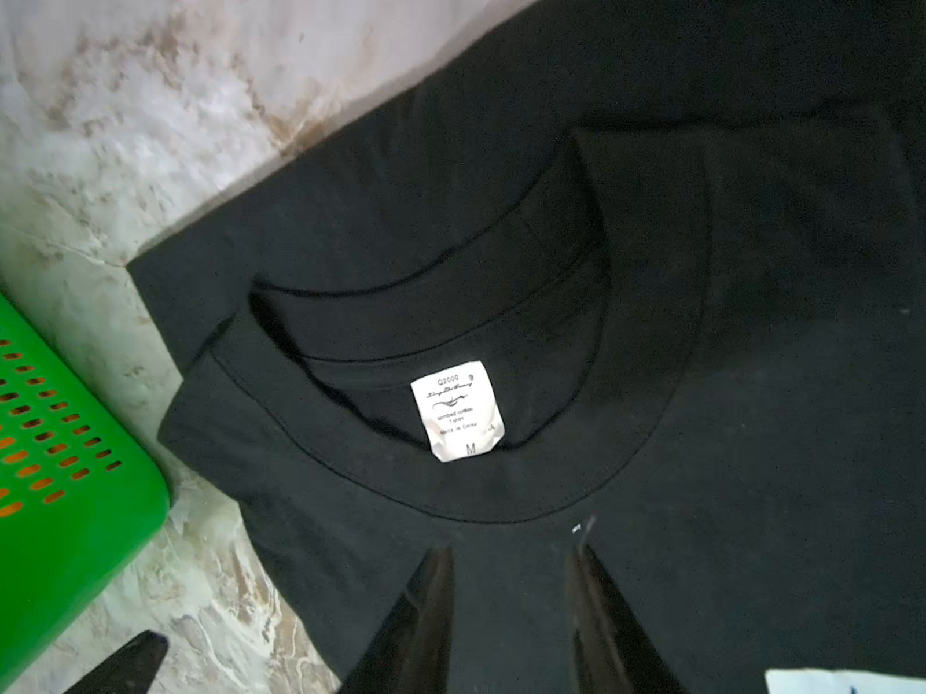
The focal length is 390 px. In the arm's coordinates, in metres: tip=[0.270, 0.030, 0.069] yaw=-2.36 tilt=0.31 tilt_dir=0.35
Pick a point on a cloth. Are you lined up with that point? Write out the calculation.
Cloth: pixel (645, 210)
Where the gripper would land: (549, 457)
Gap right in the image ≈ 0.023 m
Gap up in the image ≈ 0.077 m
Image right, in the arm's axes = (cos(yaw), sin(yaw)) = (cos(-2.36), sin(-2.36)) = (-0.710, -0.704)
Image up, in the arm's axes = (-sin(yaw), cos(yaw)) = (0.704, -0.710)
Move = gap right × image right + gap up × image up = 0.023 × (-0.710, -0.704) + 0.077 × (0.704, -0.710) = (0.038, -0.071) m
New position = tip + move = (0.270, 0.030) + (0.038, -0.071) = (0.308, -0.041) m
Distance to move = √(0.038² + (-0.071)²) = 0.081 m
Lined up (within 0.02 m)? 0.081 ≥ 0.02, so no
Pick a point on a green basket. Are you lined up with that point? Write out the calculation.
Green basket: pixel (66, 495)
Where the gripper would land: (549, 457)
Gap right in the image ≈ -0.224 m
Gap up in the image ≈ -0.044 m
Image right, in the arm's axes = (cos(yaw), sin(yaw)) = (cos(-2.36), sin(-2.36)) = (-0.710, -0.704)
Image up, in the arm's axes = (-sin(yaw), cos(yaw)) = (0.704, -0.710)
Move = gap right × image right + gap up × image up = -0.224 × (-0.710, -0.704) + (-0.044) × (0.704, -0.710) = (0.128, 0.189) m
New position = tip + move = (0.270, 0.030) + (0.128, 0.189) = (0.398, 0.219) m
Distance to move = √(0.128² + 0.189²) = 0.228 m
Lined up (within 0.02 m)? 0.228 ≥ 0.02, so no
